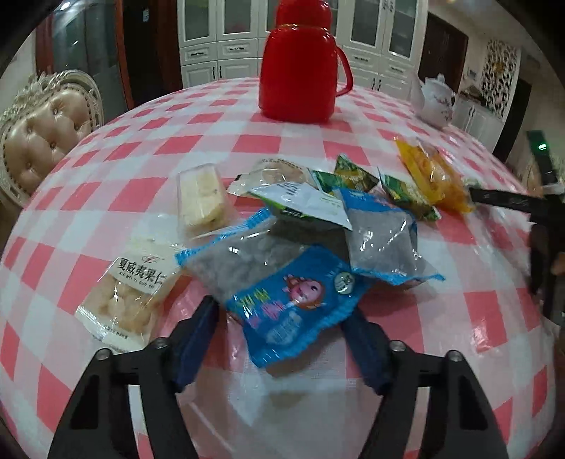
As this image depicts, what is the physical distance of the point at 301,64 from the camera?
0.764 feet

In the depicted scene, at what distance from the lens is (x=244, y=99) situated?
15.66 inches

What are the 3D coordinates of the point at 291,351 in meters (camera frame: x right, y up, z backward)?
(0.006, -0.050, -0.093)

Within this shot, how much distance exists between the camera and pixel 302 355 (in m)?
0.106

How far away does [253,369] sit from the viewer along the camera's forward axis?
0.326 feet

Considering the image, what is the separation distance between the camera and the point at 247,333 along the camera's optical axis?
99 millimetres

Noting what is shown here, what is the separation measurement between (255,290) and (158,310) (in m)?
0.065

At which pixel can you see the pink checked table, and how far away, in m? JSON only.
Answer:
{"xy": [247, 144], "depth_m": 0.246}

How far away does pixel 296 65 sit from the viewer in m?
0.234

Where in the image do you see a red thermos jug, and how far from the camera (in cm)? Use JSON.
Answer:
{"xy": [296, 70], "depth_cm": 24.1}

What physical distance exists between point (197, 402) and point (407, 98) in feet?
8.002

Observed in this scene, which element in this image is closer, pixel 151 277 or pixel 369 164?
pixel 151 277

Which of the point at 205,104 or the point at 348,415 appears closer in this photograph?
the point at 348,415

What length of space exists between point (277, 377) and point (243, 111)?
39.8cm

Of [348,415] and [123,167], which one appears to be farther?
[123,167]

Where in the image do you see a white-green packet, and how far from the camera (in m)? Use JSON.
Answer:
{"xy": [303, 205], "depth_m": 0.110}

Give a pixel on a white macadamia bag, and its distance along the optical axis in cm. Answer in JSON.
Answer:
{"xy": [131, 282], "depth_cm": 11.2}

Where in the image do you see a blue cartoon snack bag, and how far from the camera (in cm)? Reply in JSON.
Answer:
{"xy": [283, 300], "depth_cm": 10.2}

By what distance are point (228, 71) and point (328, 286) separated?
209.8cm

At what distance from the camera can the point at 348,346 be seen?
0.108 m

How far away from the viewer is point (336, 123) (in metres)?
0.319

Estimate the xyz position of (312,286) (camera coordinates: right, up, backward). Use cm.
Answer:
(1.7, -2.0, -10.4)

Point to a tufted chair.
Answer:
(42, 138)
